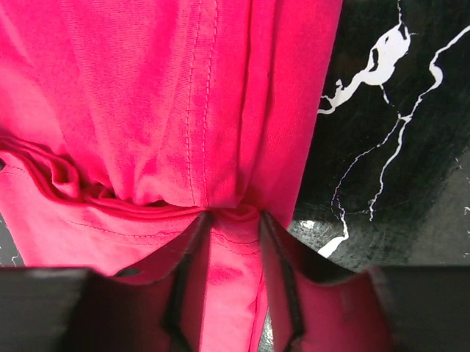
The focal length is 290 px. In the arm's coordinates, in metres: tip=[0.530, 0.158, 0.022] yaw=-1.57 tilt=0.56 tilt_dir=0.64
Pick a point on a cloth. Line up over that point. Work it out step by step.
Cloth: pixel (150, 113)
Going straight down, the gripper lands at: (234, 216)
Error right in the picture ≈ -0.038 m
Error up in the picture ≈ 0.053 m
Picture right, in the arm's axes = (cos(yaw), sin(yaw)) = (cos(-1.57), sin(-1.57)) = (0.001, -1.000)
Picture up, in the arm's axes = (-sin(yaw), cos(yaw)) = (1.000, 0.001)
Move = error right × picture right + error up × picture up = -0.038 × (0.001, -1.000) + 0.053 × (1.000, 0.001) = (0.053, 0.038) m
New position = tip + move = (0.530, 0.158) + (0.053, 0.038) = (0.583, 0.196) m
Distance to move = √(0.053² + 0.038²) = 0.065 m
Lined up already (within 0.02 m)? 0.065 ≥ 0.02, so no
